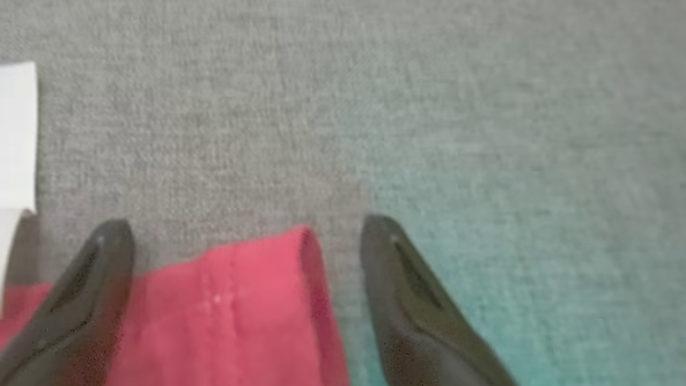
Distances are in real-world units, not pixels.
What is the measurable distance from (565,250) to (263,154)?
0.06 metres

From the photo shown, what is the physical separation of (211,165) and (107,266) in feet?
0.10

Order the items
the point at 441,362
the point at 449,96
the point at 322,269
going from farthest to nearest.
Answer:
the point at 449,96, the point at 322,269, the point at 441,362

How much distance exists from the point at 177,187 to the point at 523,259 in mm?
66

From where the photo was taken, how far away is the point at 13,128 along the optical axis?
0.329ft

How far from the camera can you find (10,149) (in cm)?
9.8

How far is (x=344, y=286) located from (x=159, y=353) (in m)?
0.03

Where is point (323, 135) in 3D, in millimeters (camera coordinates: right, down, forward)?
(-4, -11, 115)

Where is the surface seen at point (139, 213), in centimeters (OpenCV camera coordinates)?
(-3.7, 0.4, 9.9)

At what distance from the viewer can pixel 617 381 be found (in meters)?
0.11

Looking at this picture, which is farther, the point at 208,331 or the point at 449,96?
the point at 449,96

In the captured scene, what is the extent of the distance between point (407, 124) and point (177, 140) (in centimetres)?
4.7

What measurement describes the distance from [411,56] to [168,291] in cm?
7.4

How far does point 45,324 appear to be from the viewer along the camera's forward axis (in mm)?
74

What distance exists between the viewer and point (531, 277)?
0.11 metres

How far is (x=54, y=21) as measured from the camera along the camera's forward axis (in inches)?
4.50

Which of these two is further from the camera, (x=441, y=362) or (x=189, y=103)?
(x=189, y=103)

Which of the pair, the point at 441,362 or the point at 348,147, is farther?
the point at 348,147

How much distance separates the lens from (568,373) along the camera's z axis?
0.347 feet

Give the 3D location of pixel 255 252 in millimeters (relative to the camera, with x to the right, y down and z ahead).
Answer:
(-15, 10, 95)

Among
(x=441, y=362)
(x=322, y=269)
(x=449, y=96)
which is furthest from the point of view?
(x=449, y=96)

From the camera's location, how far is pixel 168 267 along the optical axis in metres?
0.10

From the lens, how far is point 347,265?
10.4 cm
